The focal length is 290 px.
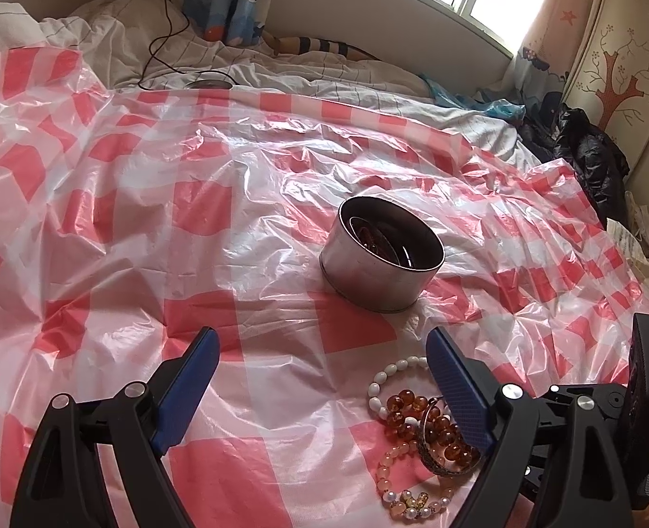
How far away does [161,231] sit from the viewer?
19.6 cm

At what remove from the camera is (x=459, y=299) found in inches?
10.41

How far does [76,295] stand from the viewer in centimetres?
15.1

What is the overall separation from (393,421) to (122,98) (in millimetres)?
562

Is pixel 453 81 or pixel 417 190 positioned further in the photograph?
pixel 453 81

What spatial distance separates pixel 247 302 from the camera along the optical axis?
198mm

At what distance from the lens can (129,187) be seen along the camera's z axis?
21.2 cm

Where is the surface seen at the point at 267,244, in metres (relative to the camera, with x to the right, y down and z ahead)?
(-0.046, -0.016, 0.237)

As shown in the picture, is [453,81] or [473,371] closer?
[473,371]

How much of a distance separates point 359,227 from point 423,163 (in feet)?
1.049

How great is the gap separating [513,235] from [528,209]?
0.208 meters

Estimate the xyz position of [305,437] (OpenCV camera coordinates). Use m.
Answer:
(-0.010, 0.099, 0.147)

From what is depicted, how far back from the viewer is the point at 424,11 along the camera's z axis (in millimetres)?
782

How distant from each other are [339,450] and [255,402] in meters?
0.057

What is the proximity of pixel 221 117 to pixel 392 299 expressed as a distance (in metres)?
0.355

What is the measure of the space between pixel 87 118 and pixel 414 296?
459mm

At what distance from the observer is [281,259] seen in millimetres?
233

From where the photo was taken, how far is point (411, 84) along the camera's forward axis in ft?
2.847

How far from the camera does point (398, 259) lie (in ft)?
0.877

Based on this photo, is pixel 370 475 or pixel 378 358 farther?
pixel 378 358

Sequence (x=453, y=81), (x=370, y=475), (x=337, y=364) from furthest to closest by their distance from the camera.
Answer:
(x=453, y=81), (x=337, y=364), (x=370, y=475)

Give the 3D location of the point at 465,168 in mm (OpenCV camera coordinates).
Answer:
(321, -213, 587)

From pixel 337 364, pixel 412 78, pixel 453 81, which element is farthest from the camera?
pixel 453 81
